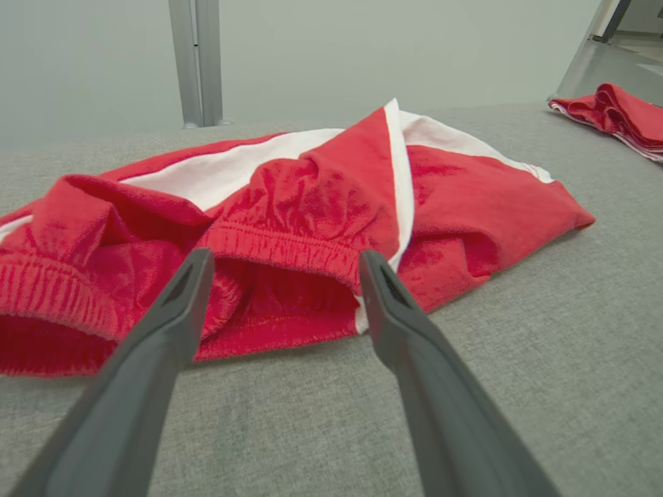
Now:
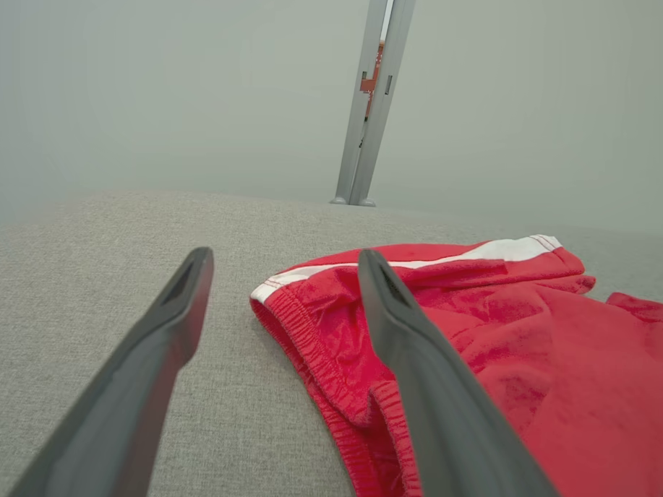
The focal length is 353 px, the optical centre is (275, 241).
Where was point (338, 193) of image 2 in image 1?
[187, 117]
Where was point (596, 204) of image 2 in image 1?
[455, 80]
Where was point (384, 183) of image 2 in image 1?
[237, 92]
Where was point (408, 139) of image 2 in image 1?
[252, 30]
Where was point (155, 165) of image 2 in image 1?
out of view
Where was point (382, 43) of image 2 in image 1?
out of view
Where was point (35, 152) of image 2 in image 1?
out of view
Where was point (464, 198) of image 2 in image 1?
[329, 95]
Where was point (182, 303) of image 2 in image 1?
on the gripper
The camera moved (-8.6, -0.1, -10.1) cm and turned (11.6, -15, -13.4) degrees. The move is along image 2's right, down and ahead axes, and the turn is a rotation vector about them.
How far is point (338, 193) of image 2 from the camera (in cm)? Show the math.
Match in image 1: (187, 117)
Lens distortion: small
Without the rotation = (187, 117) rotated by (-11.6, 15, 13.4) degrees = (303, 189)
Shift in x = 303 - 338 = -35 px
Pixels from centre = 303 - 275 = 28 px
Depth = (focal length · move right - pixels from centre · move ahead) / shift = (353 · (-8.6) - 28 · (-10.1)) / (-35) = (-3035.8 - (-282.8)) / (-35) = -2753 / (-35) = 78.7 cm
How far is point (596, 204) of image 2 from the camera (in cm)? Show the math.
Match in image 1: (455, 80)
Lens distortion: too large to triangulate
Depth ≈ 80.3 cm
